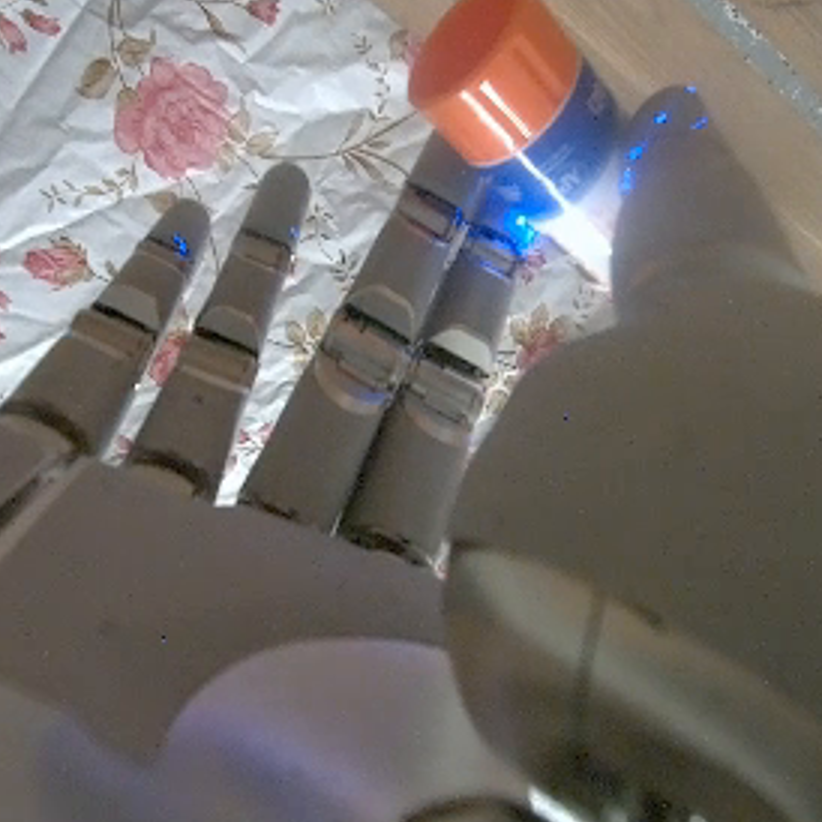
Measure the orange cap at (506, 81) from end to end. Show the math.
True size: about 2.6 cm
Endpoints: (445, 16), (546, 123)
Apparent size = sqrt((546 - 445)^2 + (123 - 16)^2) = 147 px
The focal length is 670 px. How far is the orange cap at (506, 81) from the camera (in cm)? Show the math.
Distance from the camera = focal length * true size / apparent size = 670 * 2.6 / 147 = 11.9 cm
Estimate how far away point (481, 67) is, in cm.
10.9
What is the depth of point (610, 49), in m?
0.389
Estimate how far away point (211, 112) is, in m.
0.496
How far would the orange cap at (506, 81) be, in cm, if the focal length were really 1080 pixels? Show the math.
Distance from the camera = focal length * true size / apparent size = 1080 * 2.6 / 147 = 19.1 cm
